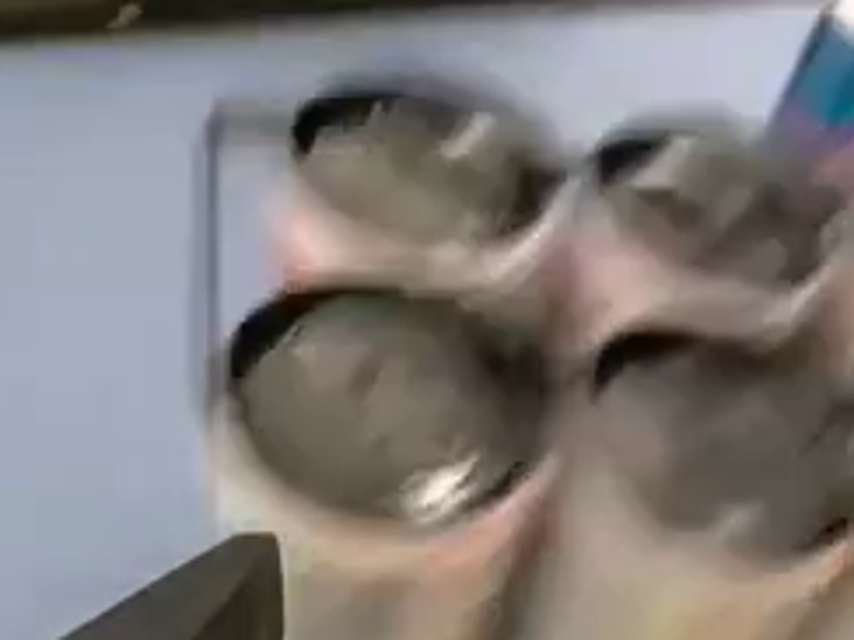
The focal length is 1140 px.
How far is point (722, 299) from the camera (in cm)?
21.5
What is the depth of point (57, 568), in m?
0.354
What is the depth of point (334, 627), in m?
0.181
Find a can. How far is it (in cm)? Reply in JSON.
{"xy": [379, 396], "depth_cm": 17.9}
